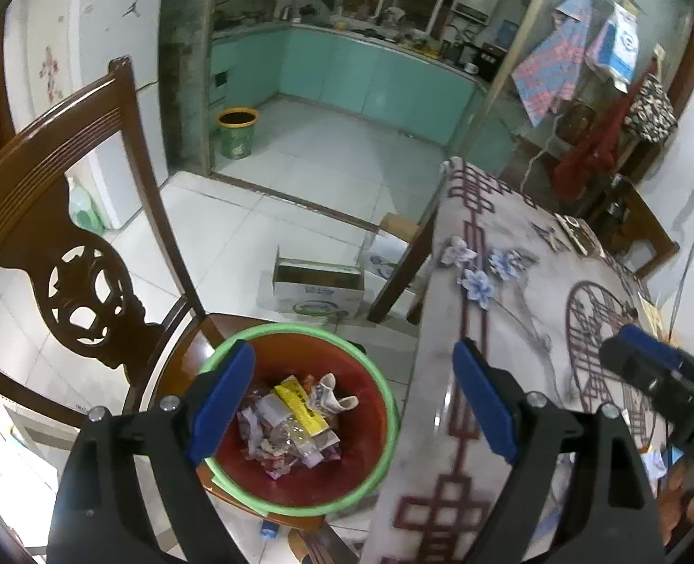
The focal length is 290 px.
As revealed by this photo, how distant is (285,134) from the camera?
1870mm

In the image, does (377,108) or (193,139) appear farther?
(377,108)

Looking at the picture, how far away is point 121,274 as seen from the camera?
0.341 metres

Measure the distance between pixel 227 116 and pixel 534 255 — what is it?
181.1 cm

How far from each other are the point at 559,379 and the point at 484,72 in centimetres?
260.2

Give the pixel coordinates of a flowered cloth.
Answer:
[520,345]

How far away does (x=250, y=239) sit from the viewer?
1273mm

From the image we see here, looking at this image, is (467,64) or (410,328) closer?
(410,328)

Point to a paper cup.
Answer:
[331, 392]

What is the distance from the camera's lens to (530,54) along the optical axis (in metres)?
0.596

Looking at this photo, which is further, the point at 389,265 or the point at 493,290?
the point at 389,265

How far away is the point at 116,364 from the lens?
1.149 feet

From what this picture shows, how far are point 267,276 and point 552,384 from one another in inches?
42.60

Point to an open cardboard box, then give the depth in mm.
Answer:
(317, 289), 990 mm

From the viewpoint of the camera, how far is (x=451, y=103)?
77.29 inches

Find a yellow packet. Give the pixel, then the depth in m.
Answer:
(300, 403), 0.457 m

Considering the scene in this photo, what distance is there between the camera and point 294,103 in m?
2.224

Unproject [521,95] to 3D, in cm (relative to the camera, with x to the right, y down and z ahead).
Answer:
(60.4, -63.6, 70.3)

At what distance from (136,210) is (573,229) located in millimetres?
1812

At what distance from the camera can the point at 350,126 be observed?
84.48 inches

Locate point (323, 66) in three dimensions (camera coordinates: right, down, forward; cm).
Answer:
(-22.1, -184.0, 197.2)
